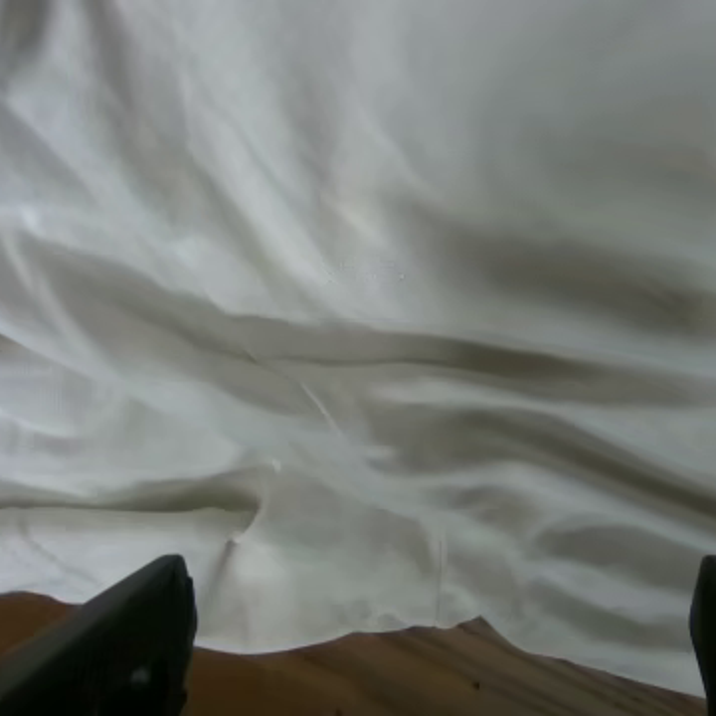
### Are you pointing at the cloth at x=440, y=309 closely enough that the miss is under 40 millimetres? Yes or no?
yes

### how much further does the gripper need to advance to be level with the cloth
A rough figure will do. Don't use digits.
sixty-seven millimetres

